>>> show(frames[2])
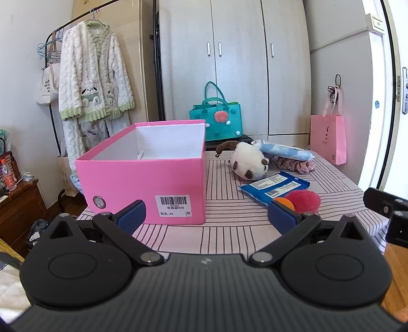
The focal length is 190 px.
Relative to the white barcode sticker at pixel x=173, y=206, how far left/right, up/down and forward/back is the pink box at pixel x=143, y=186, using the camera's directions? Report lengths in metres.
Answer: 0.041 to the left, 0.030 up and 0.012 back
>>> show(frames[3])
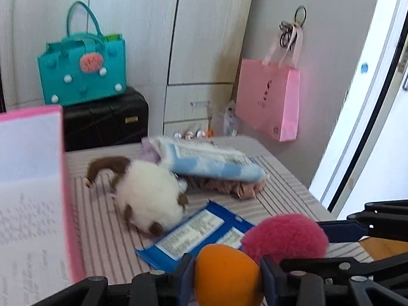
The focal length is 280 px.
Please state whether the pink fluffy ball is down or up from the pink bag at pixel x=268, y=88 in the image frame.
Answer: down
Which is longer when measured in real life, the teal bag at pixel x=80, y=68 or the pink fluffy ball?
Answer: teal bag
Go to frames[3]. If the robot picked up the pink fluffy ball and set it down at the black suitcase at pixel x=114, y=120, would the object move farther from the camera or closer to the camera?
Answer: farther
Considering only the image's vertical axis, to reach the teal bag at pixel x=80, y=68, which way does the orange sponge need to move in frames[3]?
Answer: up
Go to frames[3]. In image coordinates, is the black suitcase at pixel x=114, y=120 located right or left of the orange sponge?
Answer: left
